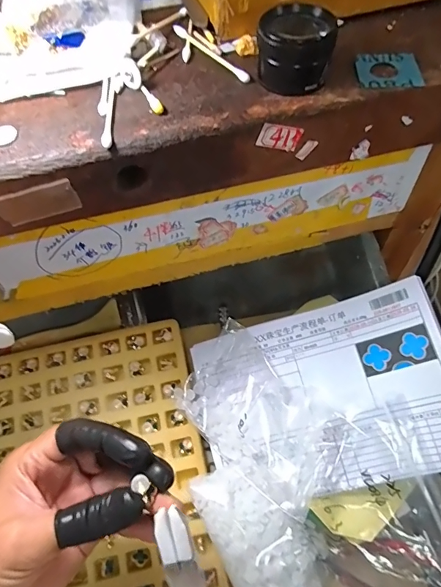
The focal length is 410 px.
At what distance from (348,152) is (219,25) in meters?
0.108

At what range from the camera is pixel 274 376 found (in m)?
0.359

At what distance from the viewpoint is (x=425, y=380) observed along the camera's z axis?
12.69 inches

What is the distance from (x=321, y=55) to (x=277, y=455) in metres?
0.287

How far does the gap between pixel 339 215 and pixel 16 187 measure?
0.229 meters

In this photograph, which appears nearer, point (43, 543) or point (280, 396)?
point (43, 543)

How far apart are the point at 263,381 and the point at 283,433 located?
0.046 metres

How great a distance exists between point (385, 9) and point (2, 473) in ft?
1.250

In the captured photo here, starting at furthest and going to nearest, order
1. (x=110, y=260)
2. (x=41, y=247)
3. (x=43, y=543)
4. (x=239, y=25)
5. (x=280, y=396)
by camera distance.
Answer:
(x=280, y=396)
(x=110, y=260)
(x=41, y=247)
(x=239, y=25)
(x=43, y=543)

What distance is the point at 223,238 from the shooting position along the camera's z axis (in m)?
0.313

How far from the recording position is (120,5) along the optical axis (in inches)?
10.91

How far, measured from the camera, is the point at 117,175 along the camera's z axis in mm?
224

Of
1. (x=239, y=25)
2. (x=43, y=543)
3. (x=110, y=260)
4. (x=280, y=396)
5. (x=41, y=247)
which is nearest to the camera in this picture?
(x=43, y=543)

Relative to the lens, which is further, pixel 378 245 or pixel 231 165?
pixel 378 245

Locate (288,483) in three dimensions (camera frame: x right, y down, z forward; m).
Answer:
(0.054, 0.151, 0.328)

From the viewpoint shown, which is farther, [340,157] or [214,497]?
[214,497]

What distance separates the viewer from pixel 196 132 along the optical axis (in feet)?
0.712

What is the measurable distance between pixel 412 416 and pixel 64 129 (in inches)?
12.46

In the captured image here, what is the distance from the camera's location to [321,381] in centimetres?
35.1

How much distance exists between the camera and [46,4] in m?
0.282

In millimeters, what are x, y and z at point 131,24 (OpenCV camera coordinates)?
(-56, -171, 262)

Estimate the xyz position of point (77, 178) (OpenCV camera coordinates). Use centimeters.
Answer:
(-7.6, -6.1, 21.9)

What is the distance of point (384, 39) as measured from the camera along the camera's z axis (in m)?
0.256
